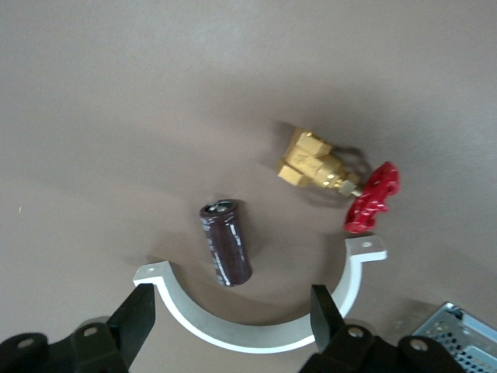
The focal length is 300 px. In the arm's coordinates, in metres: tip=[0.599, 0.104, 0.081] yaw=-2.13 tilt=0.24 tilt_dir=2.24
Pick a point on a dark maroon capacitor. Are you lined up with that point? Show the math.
Dark maroon capacitor: at (226, 243)
Where the gripper would land: (244, 243)
Error right in the picture ~ -0.012 m
Error up in the picture ~ 0.004 m
Picture right, in the arm's axes = (cos(yaw), sin(yaw)) = (cos(-2.13), sin(-2.13)) = (-0.531, -0.848)
Picture up, in the arm's axes = (-sin(yaw), cos(yaw)) = (0.848, -0.531)
Move = error right * picture right + error up * picture up = -0.012 * (-0.531, -0.848) + 0.004 * (0.848, -0.531) = (0.010, 0.008) m
New position = tip + move = (0.599, 0.104) + (0.010, 0.008) = (0.609, 0.112) m
Length of the move = sqrt(0.010**2 + 0.008**2) = 0.013 m
Lined up (within 0.02 m)? 0.013 < 0.02, so yes
